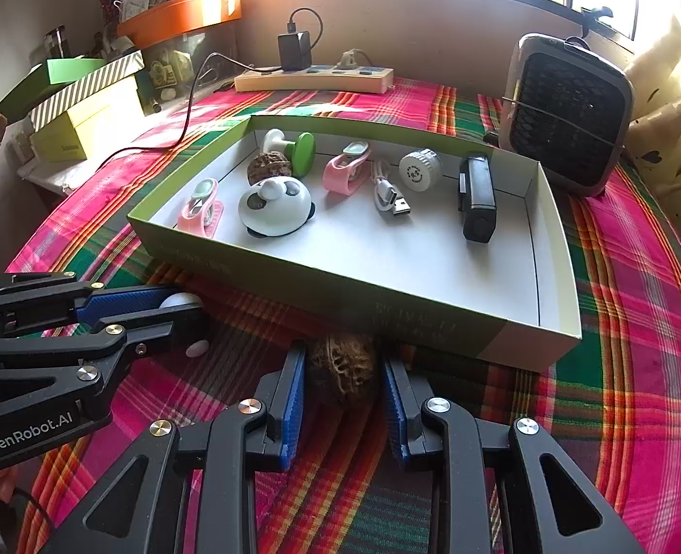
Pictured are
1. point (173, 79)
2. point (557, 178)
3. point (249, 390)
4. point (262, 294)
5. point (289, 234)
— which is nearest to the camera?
point (249, 390)

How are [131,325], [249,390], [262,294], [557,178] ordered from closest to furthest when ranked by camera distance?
[131,325] → [249,390] → [262,294] → [557,178]

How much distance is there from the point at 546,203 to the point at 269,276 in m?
0.168

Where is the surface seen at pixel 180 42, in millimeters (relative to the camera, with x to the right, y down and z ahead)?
(-302, -443, 374)

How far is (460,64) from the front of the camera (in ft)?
1.300

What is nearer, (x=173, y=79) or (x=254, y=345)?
(x=254, y=345)

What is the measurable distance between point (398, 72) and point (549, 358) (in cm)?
54.2

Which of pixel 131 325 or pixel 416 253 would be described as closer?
pixel 131 325

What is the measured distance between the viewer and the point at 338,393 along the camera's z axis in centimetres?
10.2

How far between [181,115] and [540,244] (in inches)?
18.85

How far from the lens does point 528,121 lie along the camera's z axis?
0.190 m

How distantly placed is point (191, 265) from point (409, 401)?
134 mm

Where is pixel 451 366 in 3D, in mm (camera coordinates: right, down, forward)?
(50, 40, 124)

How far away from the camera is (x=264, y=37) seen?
473 mm

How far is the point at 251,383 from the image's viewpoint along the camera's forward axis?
12.2 cm

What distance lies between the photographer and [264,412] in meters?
0.076

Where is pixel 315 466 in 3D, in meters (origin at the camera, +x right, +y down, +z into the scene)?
(-0.010, 0.074, 0.100)

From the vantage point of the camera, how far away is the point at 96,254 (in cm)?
18.1

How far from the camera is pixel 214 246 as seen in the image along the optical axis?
127mm

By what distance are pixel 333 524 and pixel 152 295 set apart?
5.12 inches

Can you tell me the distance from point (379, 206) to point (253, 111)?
0.257 meters

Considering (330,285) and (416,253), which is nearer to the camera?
(330,285)

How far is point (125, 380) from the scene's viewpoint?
0.393ft
